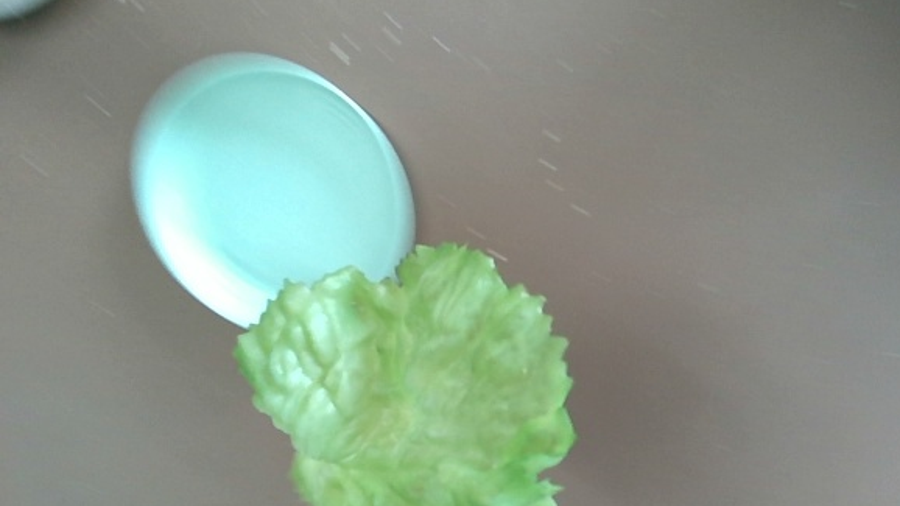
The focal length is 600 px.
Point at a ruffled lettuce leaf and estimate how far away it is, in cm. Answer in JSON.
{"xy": [416, 390], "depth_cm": 16.7}
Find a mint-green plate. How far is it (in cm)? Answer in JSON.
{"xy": [268, 182], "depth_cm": 45.0}
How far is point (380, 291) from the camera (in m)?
0.174
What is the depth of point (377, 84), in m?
0.424
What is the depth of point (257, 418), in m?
0.536
